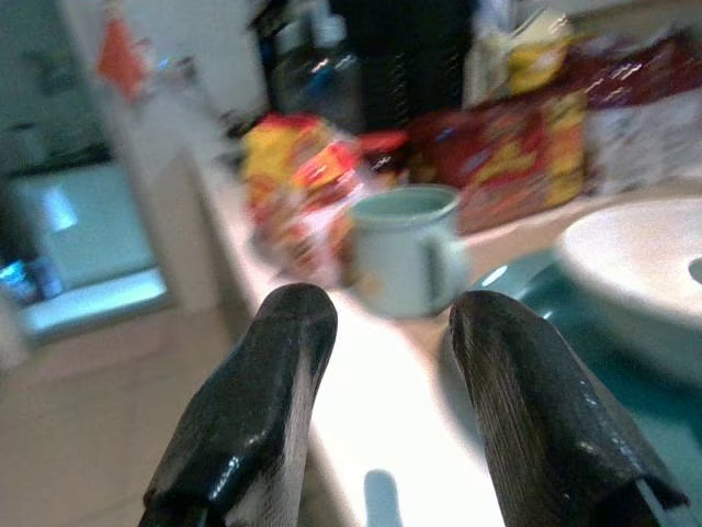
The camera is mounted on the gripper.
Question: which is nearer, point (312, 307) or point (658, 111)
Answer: point (312, 307)

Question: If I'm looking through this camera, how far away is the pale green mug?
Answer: 30.8 cm

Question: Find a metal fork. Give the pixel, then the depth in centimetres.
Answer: not in this picture

